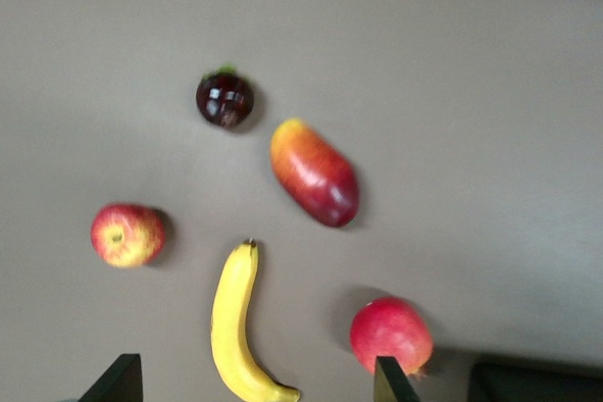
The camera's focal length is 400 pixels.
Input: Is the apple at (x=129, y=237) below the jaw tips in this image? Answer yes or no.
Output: no
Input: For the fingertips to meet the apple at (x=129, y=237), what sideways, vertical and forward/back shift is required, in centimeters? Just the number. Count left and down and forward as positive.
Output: (+15.2, -2.9, +25.5)
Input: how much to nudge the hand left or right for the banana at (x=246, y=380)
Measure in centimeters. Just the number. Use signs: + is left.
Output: +3.0
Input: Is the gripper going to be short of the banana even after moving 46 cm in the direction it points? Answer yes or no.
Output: no
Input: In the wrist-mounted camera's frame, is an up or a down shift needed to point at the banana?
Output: down
